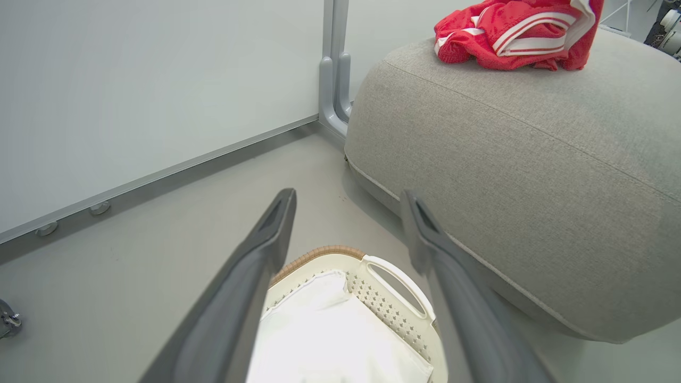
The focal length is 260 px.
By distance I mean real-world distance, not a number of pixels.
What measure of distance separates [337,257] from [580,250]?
33.0cm

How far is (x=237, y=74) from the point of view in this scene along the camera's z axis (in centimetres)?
58.2

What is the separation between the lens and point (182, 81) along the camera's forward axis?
0.515m

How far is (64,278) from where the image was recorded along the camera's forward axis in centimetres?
47.4

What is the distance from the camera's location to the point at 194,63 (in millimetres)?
512

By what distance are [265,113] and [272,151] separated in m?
0.135

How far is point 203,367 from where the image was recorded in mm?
52

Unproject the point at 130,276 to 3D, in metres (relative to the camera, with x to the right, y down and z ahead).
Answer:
(-0.421, 0.151, 0.494)

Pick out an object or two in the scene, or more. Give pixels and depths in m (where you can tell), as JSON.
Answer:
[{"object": "seat", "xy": [532, 176], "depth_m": 0.342}, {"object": "grey post", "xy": [332, 80], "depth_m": 0.759}, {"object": "basket", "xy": [396, 282]}]

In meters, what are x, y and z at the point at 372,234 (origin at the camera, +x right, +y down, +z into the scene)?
(0.071, 0.080, 0.620)

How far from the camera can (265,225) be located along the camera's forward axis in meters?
0.091

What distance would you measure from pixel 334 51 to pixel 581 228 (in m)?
0.693

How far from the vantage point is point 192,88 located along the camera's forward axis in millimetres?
536

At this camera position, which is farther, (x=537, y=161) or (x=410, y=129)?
(x=410, y=129)

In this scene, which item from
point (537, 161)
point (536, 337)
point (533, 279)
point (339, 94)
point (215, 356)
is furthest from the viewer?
point (339, 94)

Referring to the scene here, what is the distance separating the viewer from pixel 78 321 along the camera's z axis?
0.427 metres

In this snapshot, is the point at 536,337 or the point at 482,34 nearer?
the point at 482,34

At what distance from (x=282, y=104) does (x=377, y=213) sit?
39.2cm
